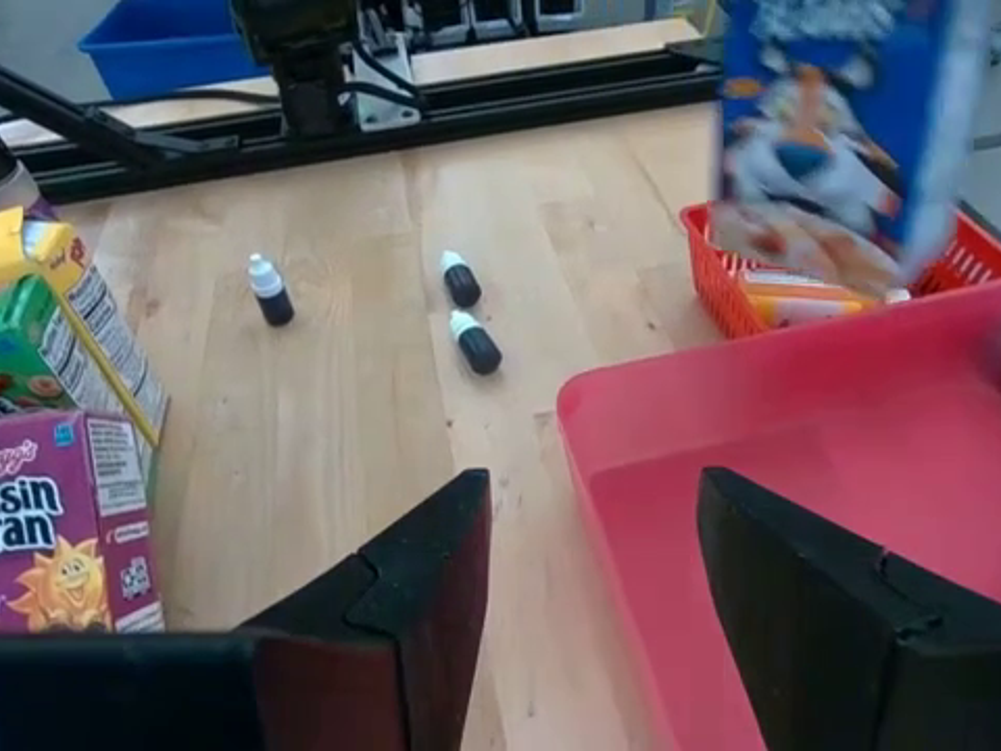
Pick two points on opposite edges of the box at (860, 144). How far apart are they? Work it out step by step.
True span ≈ 7.8 cm
Endpoints: (719, 135), (968, 151)
Span in pixels = sqrt((968 - 719)^2 + (151 - 135)^2) = 250 px
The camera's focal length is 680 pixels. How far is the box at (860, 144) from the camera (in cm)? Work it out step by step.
Distance from the camera = focal length * true span / span in pixels = 680 * 7.8 / 250 = 21.2 cm
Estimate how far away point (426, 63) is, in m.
0.658
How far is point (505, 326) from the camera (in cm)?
42.1
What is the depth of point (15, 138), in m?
0.601
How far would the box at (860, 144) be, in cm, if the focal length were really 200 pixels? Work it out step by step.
Distance from the camera = focal length * true span / span in pixels = 200 * 7.8 / 250 = 6.2 cm
